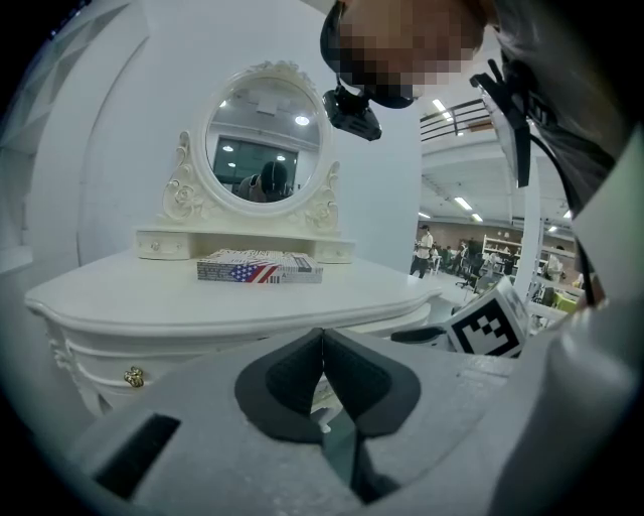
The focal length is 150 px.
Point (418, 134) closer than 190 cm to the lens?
yes
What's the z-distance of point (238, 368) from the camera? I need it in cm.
5.6 cm
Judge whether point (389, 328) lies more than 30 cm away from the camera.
no
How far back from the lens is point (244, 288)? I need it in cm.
25.1 cm
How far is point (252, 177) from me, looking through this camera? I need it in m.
0.507 m
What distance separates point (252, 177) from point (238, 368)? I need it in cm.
61.1 cm
